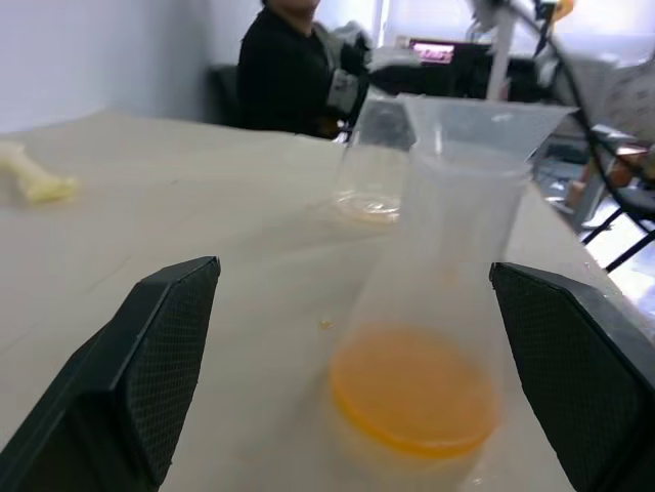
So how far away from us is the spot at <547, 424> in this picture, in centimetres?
7.4 centimetres
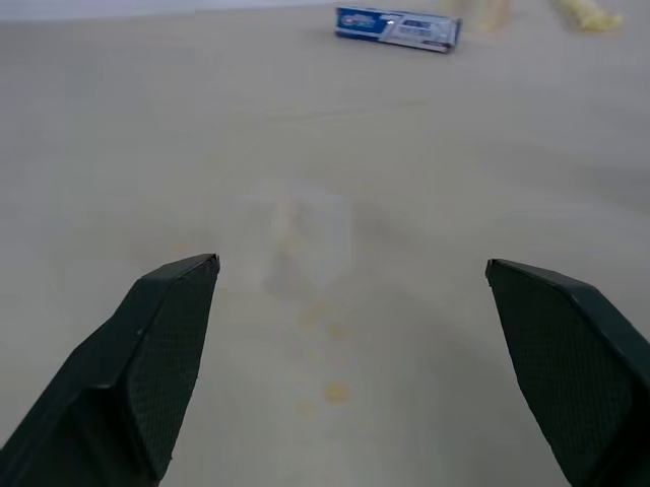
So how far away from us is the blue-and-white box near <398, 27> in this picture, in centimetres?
41.9 centimetres
